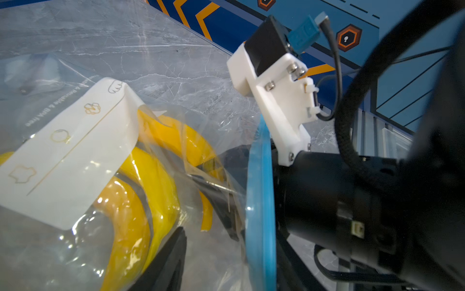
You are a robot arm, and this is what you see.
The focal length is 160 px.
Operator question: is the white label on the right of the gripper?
Nope.

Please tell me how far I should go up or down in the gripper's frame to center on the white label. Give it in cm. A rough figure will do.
Up: 1 centimetre.

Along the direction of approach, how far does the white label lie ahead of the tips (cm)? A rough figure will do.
4 centimetres.

